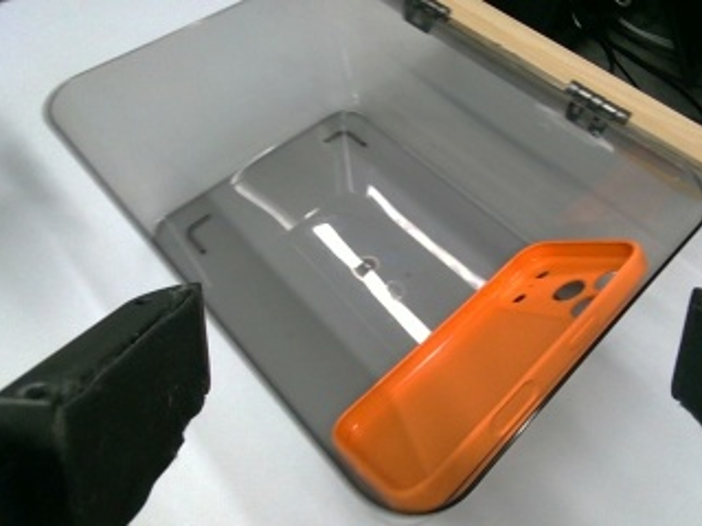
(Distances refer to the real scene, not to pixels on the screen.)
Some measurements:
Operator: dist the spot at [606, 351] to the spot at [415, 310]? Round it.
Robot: 10 cm
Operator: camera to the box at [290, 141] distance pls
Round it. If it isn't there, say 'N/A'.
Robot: 33 cm
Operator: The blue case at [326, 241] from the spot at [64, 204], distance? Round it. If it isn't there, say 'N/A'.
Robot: N/A
